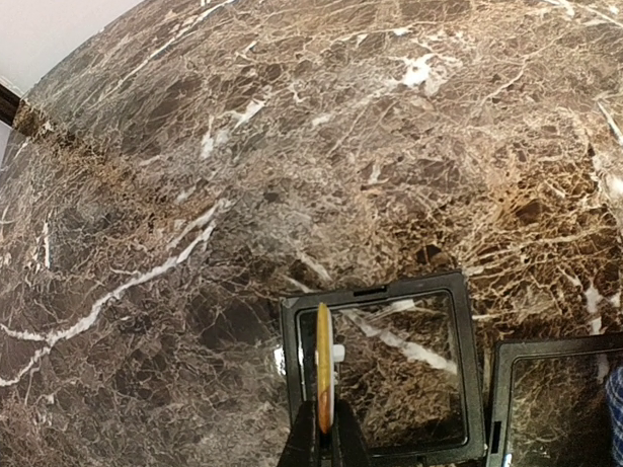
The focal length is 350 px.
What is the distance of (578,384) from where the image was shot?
3.80 inches

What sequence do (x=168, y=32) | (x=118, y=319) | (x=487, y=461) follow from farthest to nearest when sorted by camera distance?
(x=168, y=32) > (x=118, y=319) > (x=487, y=461)

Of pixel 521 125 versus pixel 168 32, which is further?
pixel 168 32

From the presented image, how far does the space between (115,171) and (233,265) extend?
4.52 inches

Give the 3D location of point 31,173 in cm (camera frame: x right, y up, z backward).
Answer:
(-25.1, 5.4, -23.9)

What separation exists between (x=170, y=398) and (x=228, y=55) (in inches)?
7.88

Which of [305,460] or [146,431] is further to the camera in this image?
[146,431]

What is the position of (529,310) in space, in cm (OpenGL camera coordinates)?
(8.2, -2.9, -11.2)

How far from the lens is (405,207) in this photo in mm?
138

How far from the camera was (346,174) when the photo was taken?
0.490 feet

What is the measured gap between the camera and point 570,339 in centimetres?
9.5

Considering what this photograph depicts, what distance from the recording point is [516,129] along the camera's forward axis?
0.133 meters

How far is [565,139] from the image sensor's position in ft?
0.410

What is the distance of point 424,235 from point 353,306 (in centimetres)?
4.0

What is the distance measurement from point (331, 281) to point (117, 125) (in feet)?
0.624

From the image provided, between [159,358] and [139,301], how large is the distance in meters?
0.032

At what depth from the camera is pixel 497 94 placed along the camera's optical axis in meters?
0.140

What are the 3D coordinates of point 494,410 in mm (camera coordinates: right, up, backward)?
(63, -61, -97)

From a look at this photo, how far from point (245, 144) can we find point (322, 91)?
48 mm

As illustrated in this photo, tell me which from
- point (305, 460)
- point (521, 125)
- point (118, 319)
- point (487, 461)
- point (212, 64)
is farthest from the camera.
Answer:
point (212, 64)

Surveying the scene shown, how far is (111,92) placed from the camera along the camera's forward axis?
0.753ft

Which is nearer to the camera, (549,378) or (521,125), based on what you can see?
(549,378)

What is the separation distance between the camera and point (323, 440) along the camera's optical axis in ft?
0.247
